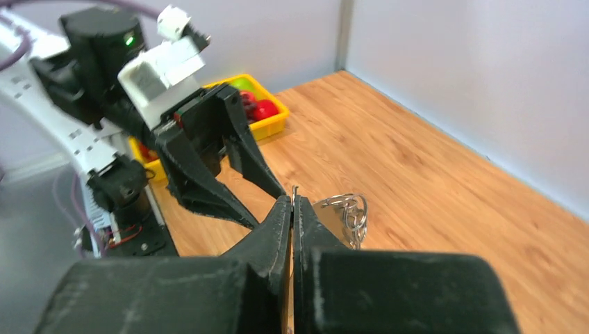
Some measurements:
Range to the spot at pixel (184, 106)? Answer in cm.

24.9 centimetres

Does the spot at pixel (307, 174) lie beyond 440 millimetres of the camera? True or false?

true

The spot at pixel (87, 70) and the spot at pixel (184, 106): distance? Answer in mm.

98 millimetres

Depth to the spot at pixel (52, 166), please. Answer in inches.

27.9 inches

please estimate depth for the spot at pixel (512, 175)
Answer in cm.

68.3 centimetres

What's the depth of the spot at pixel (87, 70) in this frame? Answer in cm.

26.2 centimetres

